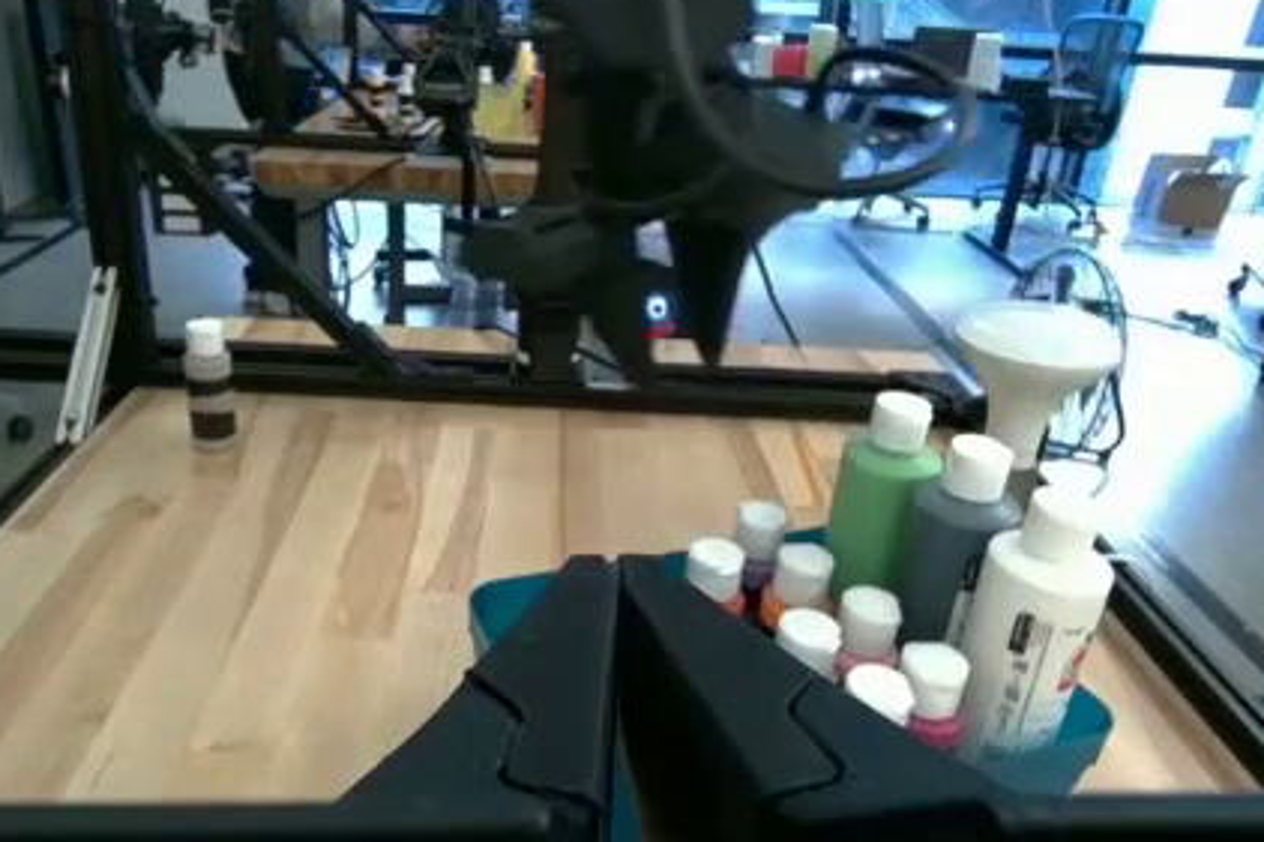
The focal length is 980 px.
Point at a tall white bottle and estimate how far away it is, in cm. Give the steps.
Pixel: (1034, 612)
Opposite edges: (984, 756), (1075, 496)
Size in the image = √((1075 - 984)² + (756 - 496)²) = 275 px
Actual size ≈ 11.7 cm
Distance = focal length · actual size / size in the image = 980 · 11.7 / 275 = 41.7 cm
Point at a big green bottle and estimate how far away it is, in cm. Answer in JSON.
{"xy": [888, 465], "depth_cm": 47.7}
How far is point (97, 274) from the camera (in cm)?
78.9
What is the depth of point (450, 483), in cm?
72.3
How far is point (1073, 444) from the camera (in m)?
2.586
